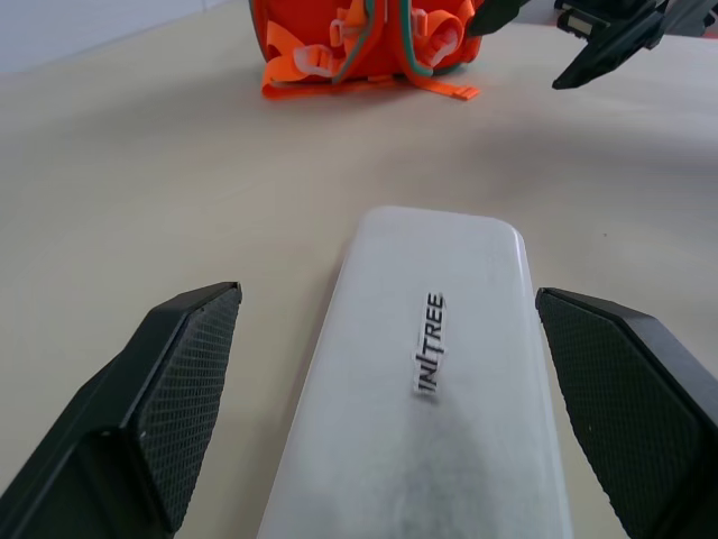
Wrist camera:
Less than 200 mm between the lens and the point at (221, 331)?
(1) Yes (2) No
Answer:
1
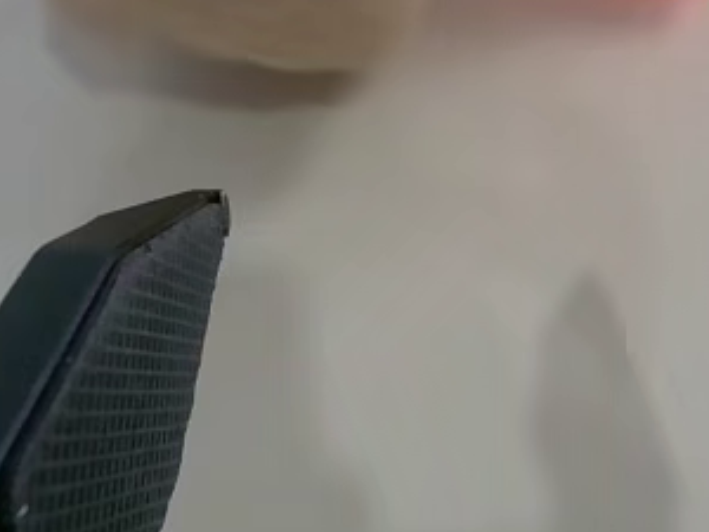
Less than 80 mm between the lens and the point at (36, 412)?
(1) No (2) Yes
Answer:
2
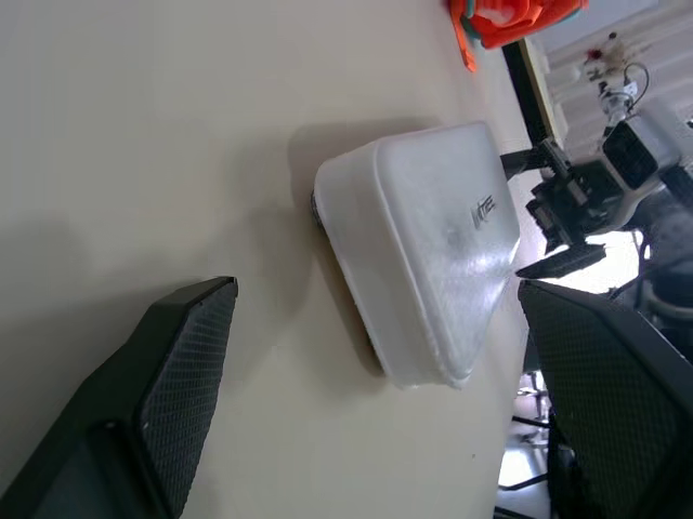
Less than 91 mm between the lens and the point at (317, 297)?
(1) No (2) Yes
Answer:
1
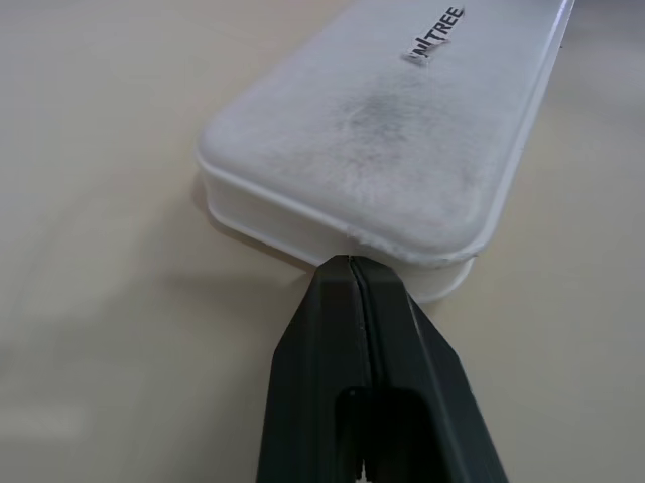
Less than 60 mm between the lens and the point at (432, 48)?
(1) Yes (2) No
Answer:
2
